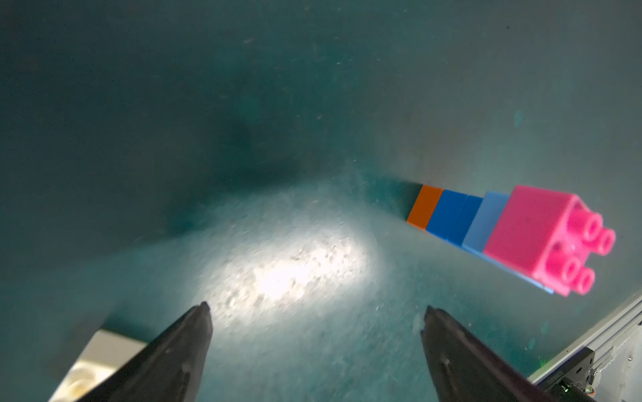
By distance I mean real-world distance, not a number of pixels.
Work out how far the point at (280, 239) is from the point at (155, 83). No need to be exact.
4 inches
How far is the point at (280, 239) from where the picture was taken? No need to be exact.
6 inches
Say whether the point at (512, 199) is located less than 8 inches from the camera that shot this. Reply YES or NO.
YES
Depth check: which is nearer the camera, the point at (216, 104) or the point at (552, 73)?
the point at (216, 104)
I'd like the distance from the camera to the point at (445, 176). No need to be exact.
7 inches
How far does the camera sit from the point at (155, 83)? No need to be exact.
4 inches
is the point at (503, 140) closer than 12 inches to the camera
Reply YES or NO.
YES
